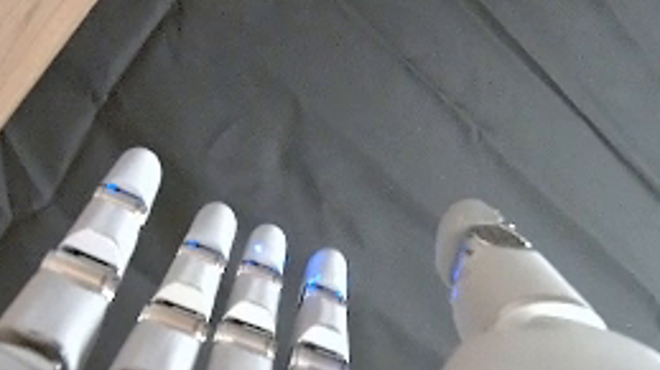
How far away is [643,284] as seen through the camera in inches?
23.90

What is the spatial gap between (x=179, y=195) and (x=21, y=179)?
0.432 ft

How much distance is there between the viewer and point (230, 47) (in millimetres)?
512

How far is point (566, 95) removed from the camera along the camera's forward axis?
59.5 cm

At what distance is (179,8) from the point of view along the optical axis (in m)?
0.504

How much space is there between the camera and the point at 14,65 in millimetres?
413

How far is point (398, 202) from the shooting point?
54.3 cm

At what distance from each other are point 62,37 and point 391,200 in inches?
12.26

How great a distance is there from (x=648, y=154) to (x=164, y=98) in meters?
0.482

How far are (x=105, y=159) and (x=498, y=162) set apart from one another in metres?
0.366

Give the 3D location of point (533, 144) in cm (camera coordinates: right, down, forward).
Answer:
(19.5, -3.2, 58.2)

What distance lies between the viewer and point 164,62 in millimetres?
496

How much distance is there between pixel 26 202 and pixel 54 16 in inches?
5.60

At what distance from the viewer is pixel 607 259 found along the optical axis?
1.961 feet

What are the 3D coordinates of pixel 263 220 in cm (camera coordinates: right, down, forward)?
(-6.2, 3.2, 50.6)

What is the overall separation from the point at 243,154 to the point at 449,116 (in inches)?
7.86

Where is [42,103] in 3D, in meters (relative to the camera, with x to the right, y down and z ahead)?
(-0.244, -0.062, 0.469)

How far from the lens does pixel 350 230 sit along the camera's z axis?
1.735 ft
